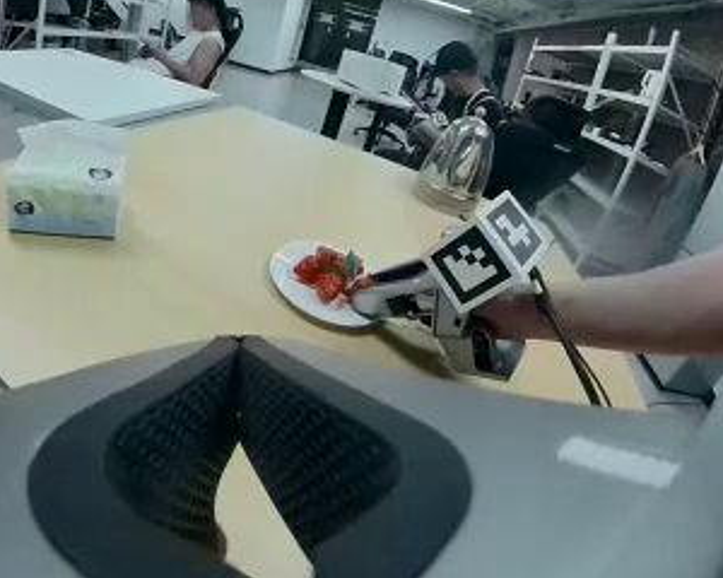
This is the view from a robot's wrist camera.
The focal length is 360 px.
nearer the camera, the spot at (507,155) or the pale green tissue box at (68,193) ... the pale green tissue box at (68,193)
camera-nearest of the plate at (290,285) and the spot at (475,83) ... the plate at (290,285)
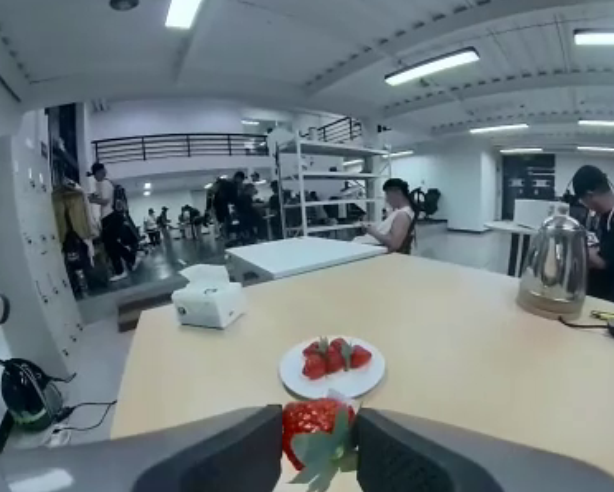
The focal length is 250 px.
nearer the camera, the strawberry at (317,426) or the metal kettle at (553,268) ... the strawberry
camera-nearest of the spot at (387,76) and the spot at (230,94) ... the spot at (387,76)
